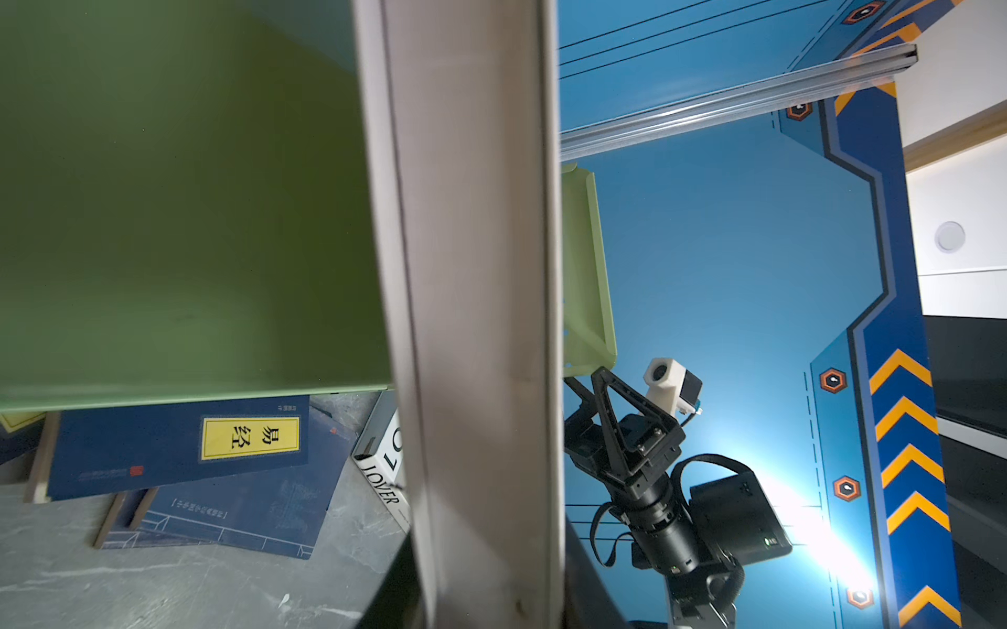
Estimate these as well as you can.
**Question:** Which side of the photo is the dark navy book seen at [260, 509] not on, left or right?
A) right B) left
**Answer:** A

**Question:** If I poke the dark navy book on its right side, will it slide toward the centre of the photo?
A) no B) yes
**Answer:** A

